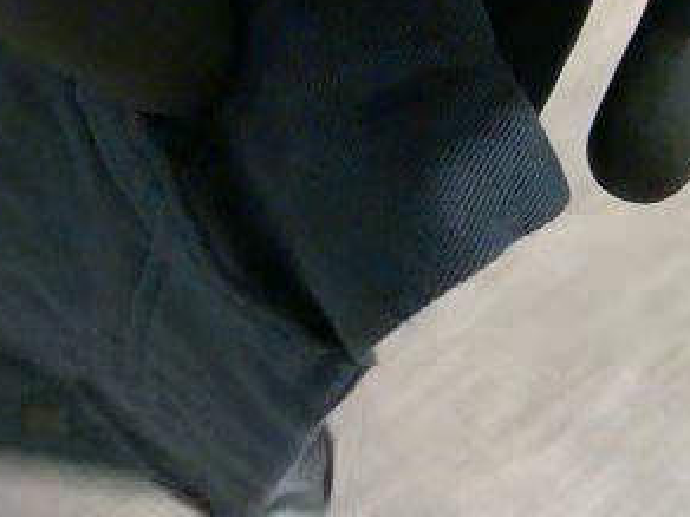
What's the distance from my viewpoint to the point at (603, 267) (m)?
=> Roughly 0.540 m.
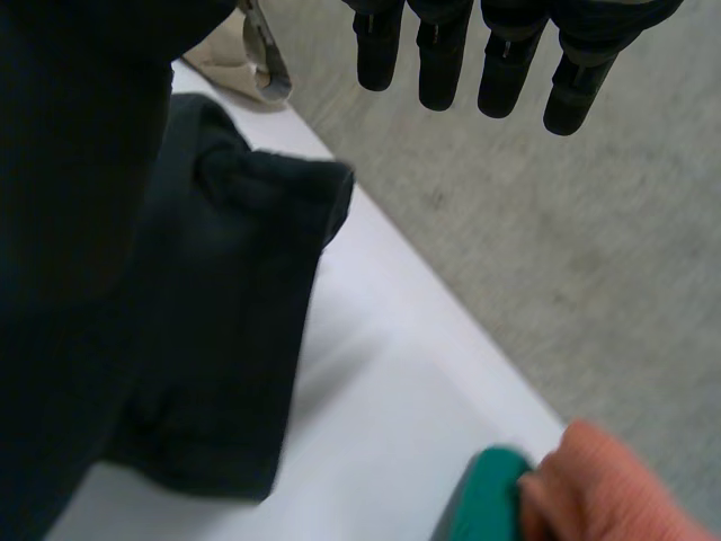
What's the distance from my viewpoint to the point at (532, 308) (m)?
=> Roughly 0.586 m.
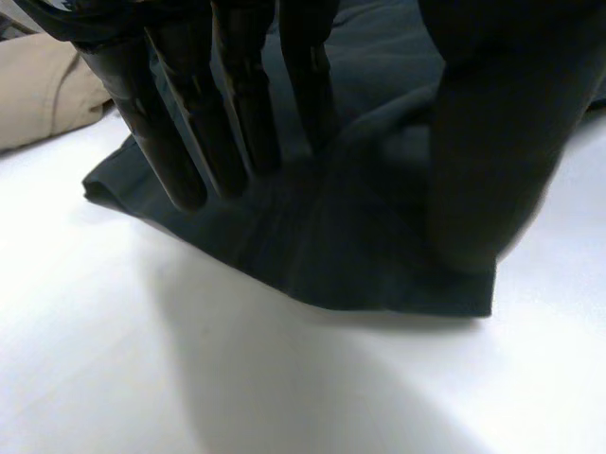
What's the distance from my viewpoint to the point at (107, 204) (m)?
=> Roughly 0.260 m.
